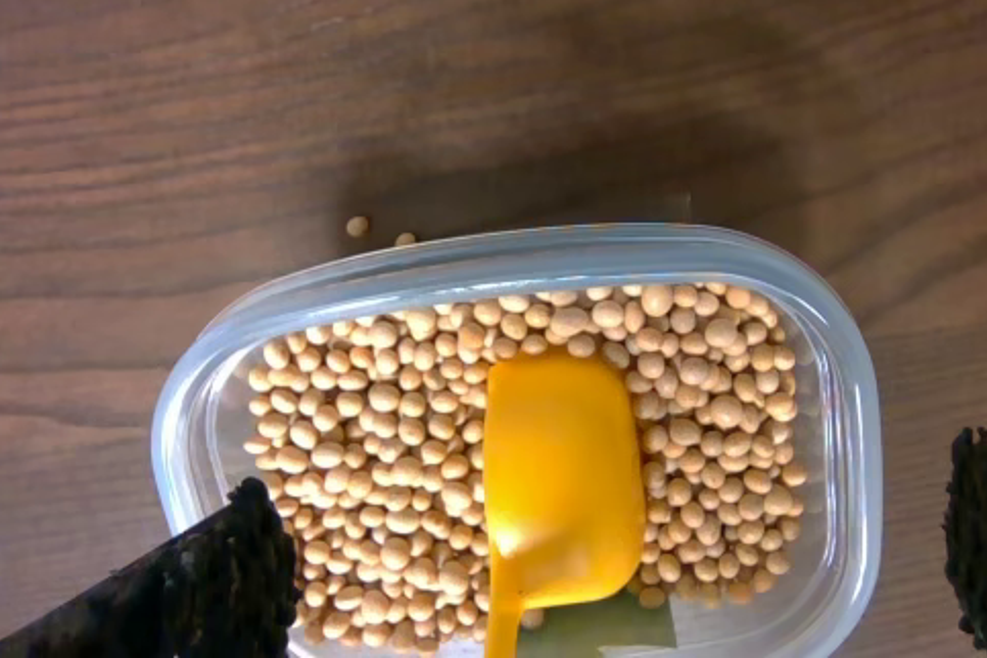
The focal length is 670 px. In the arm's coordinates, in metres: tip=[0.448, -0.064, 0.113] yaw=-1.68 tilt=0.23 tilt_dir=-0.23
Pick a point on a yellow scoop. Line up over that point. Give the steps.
Yellow scoop: pixel (565, 491)
Going straight down, the gripper lands at: (585, 382)
Error right in the picture ≈ -0.005 m
Error up in the picture ≈ -0.024 m
Picture right, in the arm's axes = (cos(yaw), sin(yaw)) = (cos(-1.68), sin(-1.68)) = (-0.109, -0.994)
Picture up, in the arm's axes = (-sin(yaw), cos(yaw)) = (0.994, -0.109)
Move = error right × picture right + error up × picture up = -0.005 × (-0.109, -0.994) + (-0.024) × (0.994, -0.109) = (-0.023, 0.008) m
Goal = tip + move = (0.448, -0.064) + (-0.023, 0.008) = (0.425, -0.056) m
Length of the move = √((-0.023)² + 0.008²) = 0.024 m
Already lined up (within 0.02 m)? 0.024 ≥ 0.02, so no
